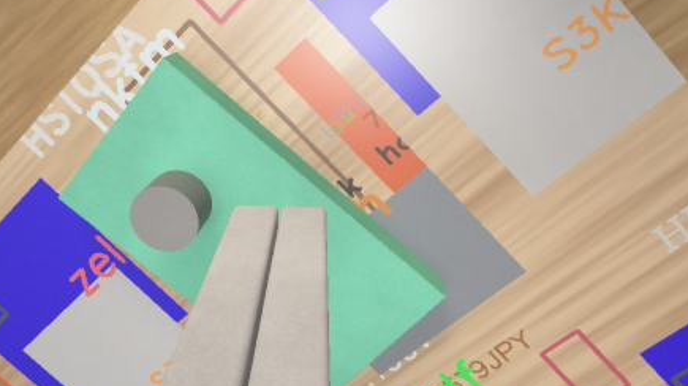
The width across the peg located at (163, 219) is 2.4 cm.
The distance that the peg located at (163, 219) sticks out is 1.6 cm.
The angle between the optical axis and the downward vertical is 22°.
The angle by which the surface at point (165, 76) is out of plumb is 90°.
